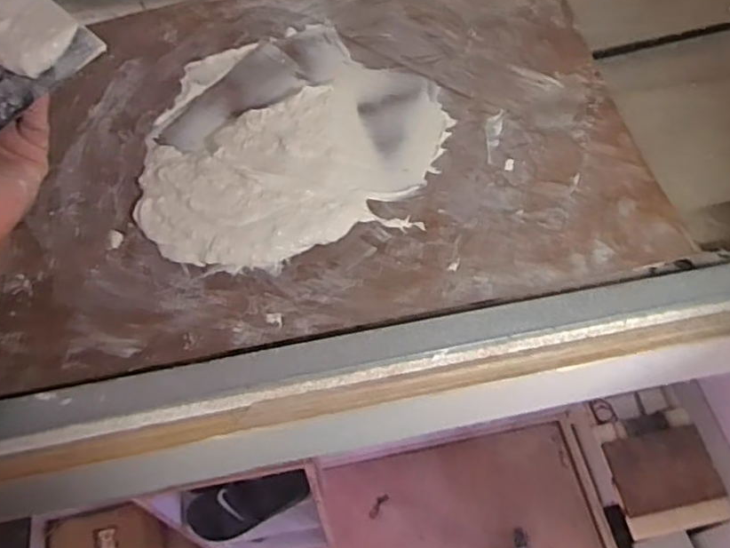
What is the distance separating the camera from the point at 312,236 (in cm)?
49.7

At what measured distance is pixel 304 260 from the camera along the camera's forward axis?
1.622 ft

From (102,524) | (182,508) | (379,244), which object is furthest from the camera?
(102,524)

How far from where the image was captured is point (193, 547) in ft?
5.77

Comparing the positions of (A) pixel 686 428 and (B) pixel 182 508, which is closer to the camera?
(B) pixel 182 508

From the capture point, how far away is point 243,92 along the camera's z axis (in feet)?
1.92

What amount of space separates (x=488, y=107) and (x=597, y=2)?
23.7 centimetres

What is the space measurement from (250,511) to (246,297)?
1018 millimetres

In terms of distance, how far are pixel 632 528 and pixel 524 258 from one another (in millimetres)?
1696

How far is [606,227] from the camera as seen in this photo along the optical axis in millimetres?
501

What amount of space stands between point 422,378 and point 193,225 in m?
0.22

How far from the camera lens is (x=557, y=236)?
49.8 cm

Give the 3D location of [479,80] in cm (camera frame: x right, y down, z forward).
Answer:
(10.4, -17.7, 57.7)

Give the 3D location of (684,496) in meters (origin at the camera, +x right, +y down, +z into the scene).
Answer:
(0.947, 0.659, 1.875)

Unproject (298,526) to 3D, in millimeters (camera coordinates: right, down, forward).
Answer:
(-177, 675, 1701)

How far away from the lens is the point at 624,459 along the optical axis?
1.90 metres

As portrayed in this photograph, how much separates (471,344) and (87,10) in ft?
1.71

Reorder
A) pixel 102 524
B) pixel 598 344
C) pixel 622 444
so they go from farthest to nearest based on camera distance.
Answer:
1. pixel 622 444
2. pixel 102 524
3. pixel 598 344

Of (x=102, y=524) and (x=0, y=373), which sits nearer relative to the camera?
(x=0, y=373)

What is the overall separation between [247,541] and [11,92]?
153.9 cm

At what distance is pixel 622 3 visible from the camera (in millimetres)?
688

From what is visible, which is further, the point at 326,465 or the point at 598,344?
the point at 326,465

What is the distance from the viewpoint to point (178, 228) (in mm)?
498
